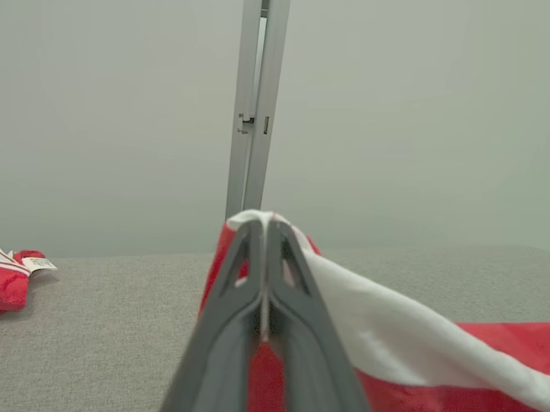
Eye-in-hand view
Point x=233, y=18 appears at a camera distance of 27.7 inches.
The depth of point x=182, y=94 exceeds that of point x=57, y=367 by 15.7 inches.
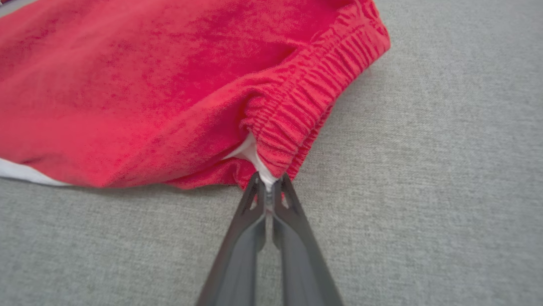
Point x=192, y=89 appears at a camera distance of 4.8 inches.
The depth of point x=10, y=0 exceeds that of point x=447, y=154 by 7.7 inches.
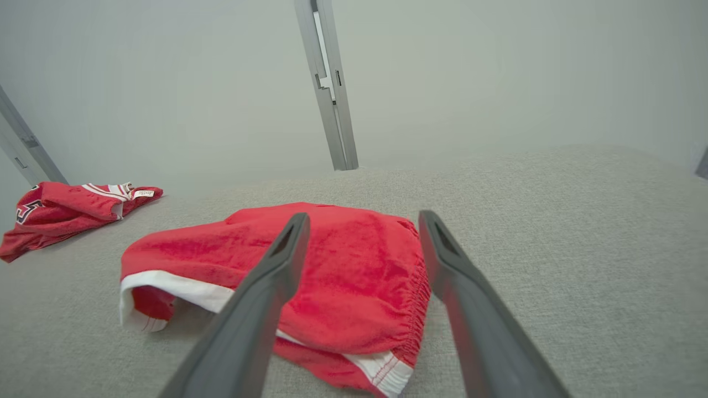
Point x=172, y=171 appears at a camera distance of 34.2 inches.
